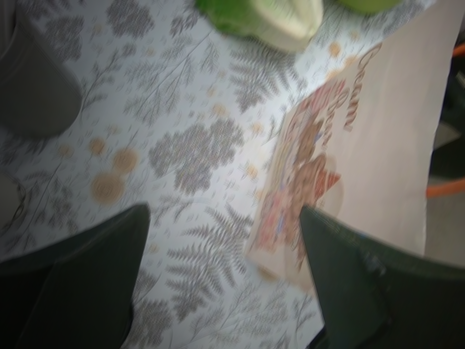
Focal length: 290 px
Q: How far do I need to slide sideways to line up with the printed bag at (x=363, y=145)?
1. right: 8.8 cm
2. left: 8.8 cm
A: 1.
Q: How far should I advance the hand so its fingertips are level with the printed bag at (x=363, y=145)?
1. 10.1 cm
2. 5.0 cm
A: 2.
